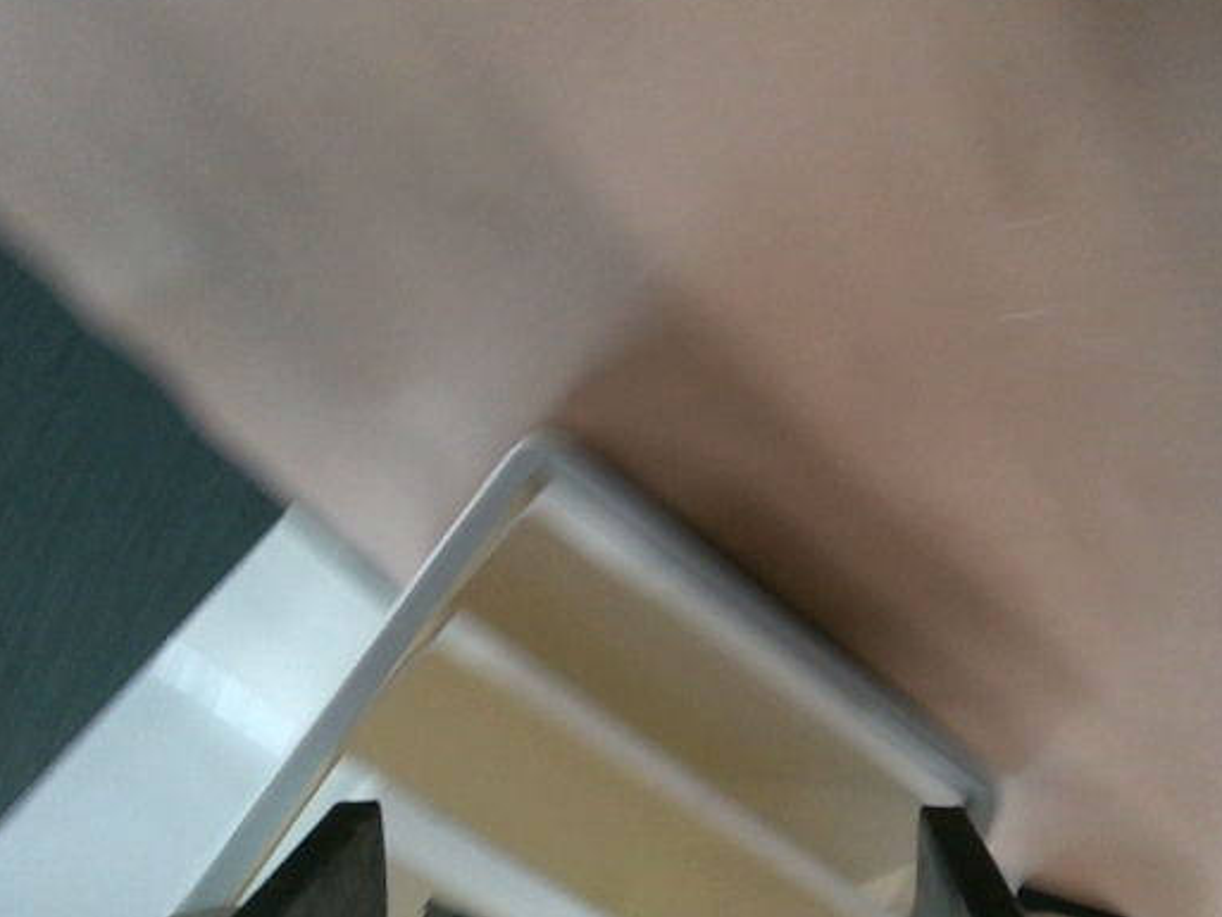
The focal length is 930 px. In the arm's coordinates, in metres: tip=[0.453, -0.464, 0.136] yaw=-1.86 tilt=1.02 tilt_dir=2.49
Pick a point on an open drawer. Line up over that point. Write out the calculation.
Open drawer: at (725, 639)
Where the gripper would land: (943, 328)
Offset right in the picture ≈ -0.051 m
Offset up in the picture ≈ -0.210 m
Picture right, in the arm's axes = (cos(yaw), sin(yaw)) = (cos(-1.86), sin(-1.86)) = (-0.285, -0.958)
Picture up, in the arm's axes = (-sin(yaw), cos(yaw)) = (0.958, -0.285)
Move = offset right × picture right + offset up × picture up = -0.051 × (-0.285, -0.958) + (-0.210) × (0.958, -0.285) = (-0.187, 0.109) m
Goal = tip + move = (0.453, -0.464) + (-0.187, 0.109) = (0.266, -0.355) m
Length of the move = √((-0.187)² + 0.109²) = 0.216 m
Lined up before the move (within 0.02 m)? 0.216 ≥ 0.02, so no
